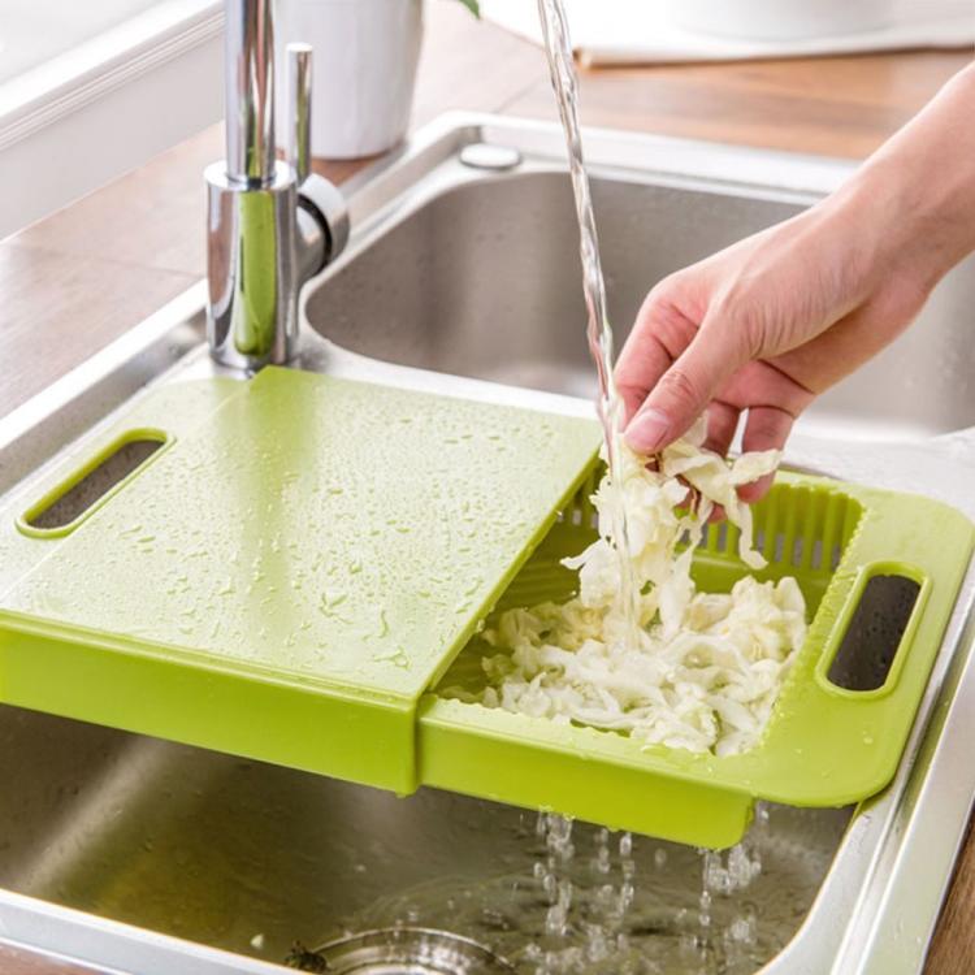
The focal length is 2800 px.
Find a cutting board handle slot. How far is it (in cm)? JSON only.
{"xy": [92, 484], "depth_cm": 137.8}
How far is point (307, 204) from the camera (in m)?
1.49
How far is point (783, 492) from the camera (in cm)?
132.7
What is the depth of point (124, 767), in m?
1.36
